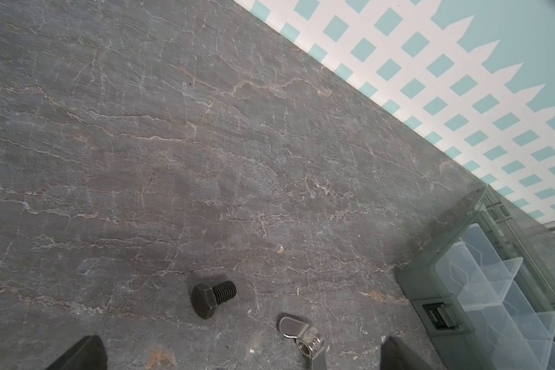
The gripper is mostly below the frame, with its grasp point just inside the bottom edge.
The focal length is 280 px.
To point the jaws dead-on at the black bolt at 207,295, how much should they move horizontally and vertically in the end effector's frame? left by 2 centimeters; down by 7 centimeters
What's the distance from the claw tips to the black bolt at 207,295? 12 centimeters
